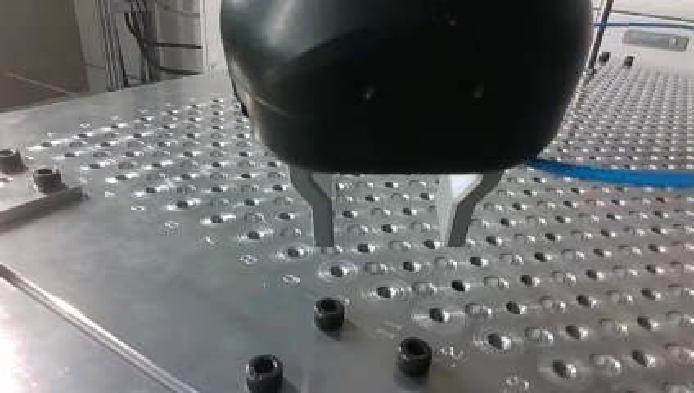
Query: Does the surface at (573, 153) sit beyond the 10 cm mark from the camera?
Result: yes
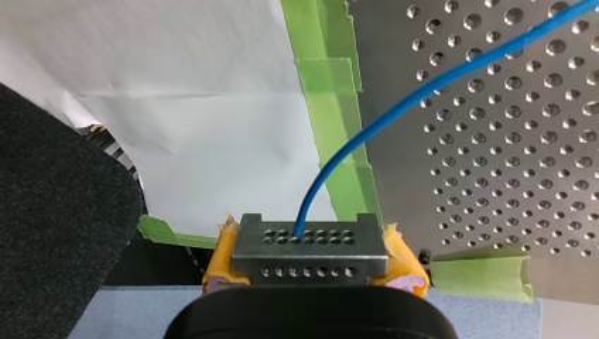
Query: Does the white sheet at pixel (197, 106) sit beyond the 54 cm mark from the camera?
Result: no
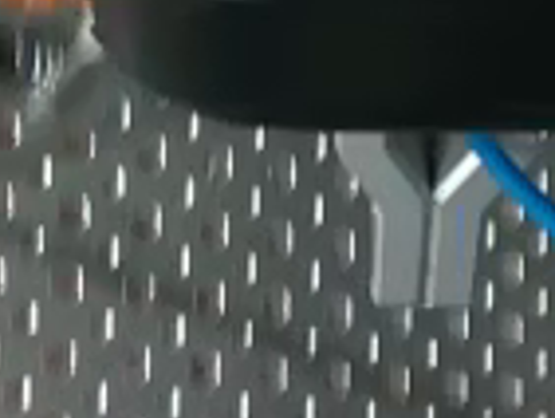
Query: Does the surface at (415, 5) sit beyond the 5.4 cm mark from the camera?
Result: yes
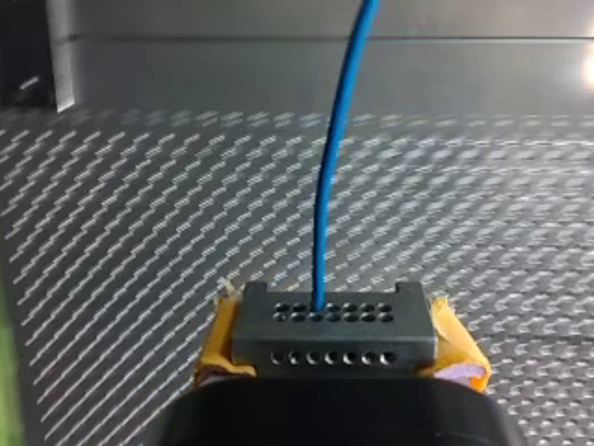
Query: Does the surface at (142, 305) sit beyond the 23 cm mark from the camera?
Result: yes
